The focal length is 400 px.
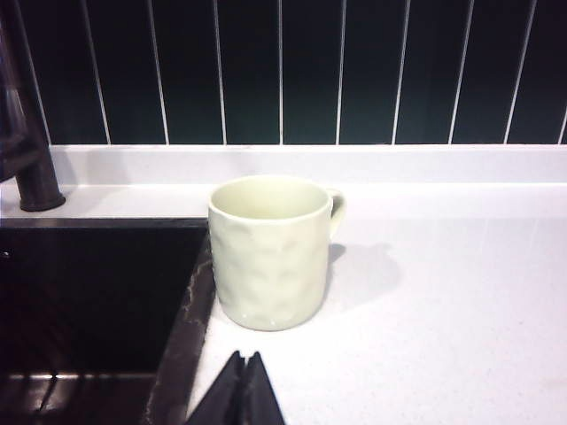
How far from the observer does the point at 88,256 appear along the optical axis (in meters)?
0.44

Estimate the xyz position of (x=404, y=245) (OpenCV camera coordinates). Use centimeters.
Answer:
(11.8, 3.5, 41.1)

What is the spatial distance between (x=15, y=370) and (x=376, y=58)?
0.59m

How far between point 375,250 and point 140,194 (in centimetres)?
31.6

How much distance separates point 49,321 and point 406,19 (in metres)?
0.56

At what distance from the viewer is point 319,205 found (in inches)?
12.20

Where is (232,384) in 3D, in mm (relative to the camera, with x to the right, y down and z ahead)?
(-12, 36, 84)

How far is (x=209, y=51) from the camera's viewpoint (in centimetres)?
50.3

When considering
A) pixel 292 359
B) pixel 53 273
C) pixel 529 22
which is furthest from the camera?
pixel 529 22

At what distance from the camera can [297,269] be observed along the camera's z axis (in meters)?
0.28

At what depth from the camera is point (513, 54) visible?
0.51 meters

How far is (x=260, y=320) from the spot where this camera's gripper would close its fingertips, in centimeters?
20.0

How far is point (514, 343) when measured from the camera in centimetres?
28.4

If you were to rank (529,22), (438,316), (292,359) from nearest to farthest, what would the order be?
1. (292,359)
2. (438,316)
3. (529,22)

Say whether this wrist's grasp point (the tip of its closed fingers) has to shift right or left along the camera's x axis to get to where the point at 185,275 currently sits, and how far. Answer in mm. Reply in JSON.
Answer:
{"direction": "left", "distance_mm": 107}

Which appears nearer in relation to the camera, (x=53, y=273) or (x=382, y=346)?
(x=382, y=346)

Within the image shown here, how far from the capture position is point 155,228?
436 mm

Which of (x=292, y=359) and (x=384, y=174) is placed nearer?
(x=292, y=359)

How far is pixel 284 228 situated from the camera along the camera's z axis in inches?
10.57

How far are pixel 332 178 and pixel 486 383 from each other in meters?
0.35

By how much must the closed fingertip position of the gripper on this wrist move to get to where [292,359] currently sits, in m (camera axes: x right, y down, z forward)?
(0.012, 0.062, 0.173)

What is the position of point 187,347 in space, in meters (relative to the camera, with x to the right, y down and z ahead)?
(-0.069, 0.093, 0.275)

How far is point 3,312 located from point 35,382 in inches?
3.62

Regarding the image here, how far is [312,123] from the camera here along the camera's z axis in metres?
0.54

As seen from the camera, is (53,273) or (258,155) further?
(258,155)

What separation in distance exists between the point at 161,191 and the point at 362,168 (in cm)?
27.5

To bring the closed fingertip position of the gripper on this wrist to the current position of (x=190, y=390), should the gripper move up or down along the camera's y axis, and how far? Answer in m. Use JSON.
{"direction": "down", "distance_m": 0.072}
